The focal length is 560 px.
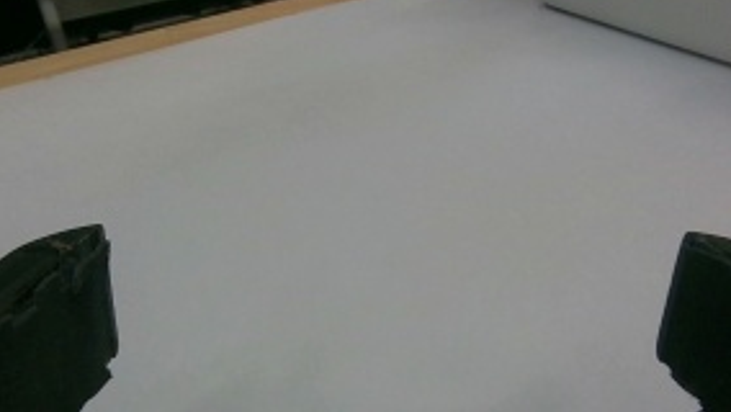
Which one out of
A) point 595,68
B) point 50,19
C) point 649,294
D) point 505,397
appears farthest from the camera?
point 50,19

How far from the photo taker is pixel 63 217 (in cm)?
25.5

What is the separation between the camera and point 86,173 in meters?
0.284

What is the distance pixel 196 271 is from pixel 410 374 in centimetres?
9.8

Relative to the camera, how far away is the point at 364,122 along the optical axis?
32.8cm

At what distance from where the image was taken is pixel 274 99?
35.1 centimetres

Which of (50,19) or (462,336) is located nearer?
(462,336)

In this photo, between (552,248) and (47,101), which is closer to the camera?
(552,248)

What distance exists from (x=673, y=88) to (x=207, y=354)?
329 millimetres

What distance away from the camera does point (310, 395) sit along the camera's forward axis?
0.600 feet

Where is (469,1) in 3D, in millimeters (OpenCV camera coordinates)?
(90, -179, 502)

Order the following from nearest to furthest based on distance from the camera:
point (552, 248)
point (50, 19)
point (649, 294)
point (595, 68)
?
point (649, 294) → point (552, 248) → point (595, 68) → point (50, 19)

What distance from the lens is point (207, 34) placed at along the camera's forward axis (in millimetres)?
473

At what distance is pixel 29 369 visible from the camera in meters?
0.065

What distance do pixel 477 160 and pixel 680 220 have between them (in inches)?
3.83

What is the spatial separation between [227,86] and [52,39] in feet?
4.809

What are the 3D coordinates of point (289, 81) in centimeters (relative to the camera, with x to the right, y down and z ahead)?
(-5.1, -8.3, 37.4)

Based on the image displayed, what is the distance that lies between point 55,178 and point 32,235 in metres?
0.046

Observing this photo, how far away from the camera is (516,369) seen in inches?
7.62

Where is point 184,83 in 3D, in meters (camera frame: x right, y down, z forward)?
(-0.121, -0.081, 0.369)

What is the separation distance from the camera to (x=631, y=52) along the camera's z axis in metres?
0.413

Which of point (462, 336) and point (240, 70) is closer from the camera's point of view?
point (462, 336)

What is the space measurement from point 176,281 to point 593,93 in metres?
0.277
